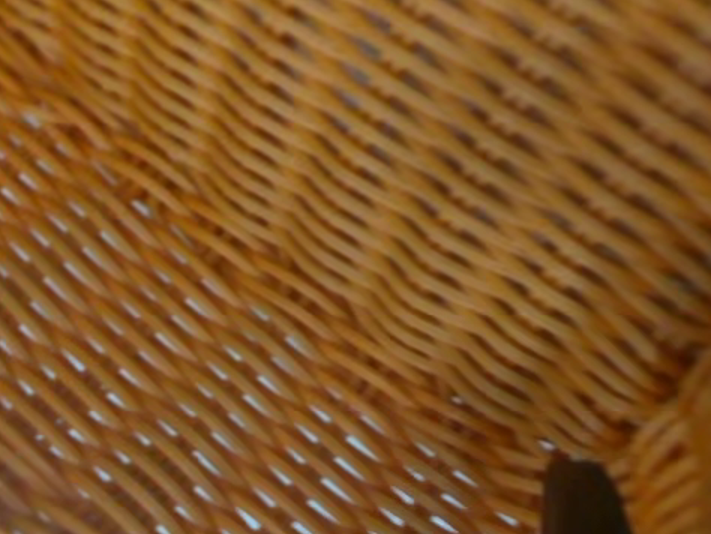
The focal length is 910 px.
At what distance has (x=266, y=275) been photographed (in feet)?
0.67

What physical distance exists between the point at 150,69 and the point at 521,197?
0.09 metres

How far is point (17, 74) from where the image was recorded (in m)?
0.22

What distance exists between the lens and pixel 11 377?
0.608 ft

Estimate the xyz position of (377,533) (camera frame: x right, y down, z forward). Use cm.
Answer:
(0.4, 5.2, 17.6)

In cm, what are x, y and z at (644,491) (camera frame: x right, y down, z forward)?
(5.0, 3.9, 15.7)

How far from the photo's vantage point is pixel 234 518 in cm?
17.4

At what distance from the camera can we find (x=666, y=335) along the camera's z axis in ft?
0.52

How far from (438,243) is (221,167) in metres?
0.05

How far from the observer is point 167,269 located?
0.20 meters

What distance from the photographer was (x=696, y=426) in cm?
14.9

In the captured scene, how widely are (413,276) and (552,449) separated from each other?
4.5 cm

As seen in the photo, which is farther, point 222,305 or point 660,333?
point 222,305

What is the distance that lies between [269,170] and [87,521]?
78 millimetres

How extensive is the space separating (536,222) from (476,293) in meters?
0.02

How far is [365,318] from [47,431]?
0.07 metres

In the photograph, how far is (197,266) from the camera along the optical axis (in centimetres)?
20.5

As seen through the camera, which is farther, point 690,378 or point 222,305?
point 222,305

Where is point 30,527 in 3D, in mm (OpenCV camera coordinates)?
(-58, 47, 166)

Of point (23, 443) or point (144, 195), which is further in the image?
point (144, 195)

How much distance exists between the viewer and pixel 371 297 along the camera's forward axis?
19.3 centimetres
